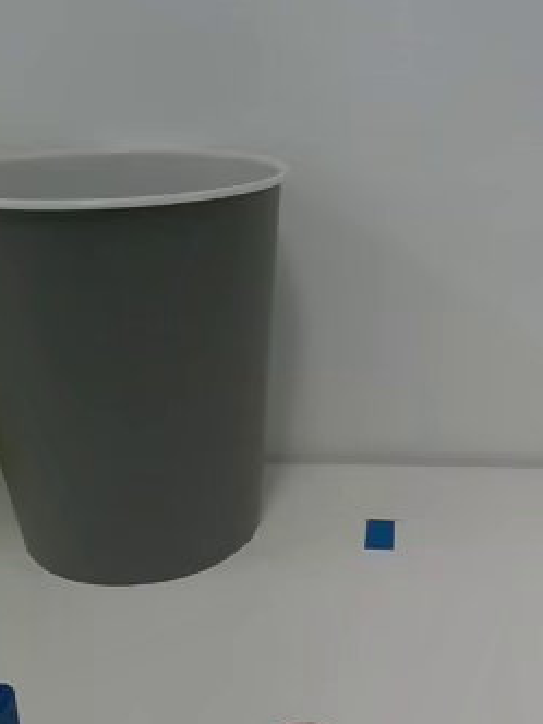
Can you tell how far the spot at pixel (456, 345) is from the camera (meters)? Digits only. 0.62
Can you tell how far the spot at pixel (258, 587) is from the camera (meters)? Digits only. 0.50
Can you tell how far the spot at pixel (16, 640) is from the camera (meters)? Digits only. 0.46
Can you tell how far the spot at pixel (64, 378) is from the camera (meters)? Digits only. 0.45
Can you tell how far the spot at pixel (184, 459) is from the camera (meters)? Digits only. 0.49
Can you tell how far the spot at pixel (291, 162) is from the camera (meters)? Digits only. 0.59
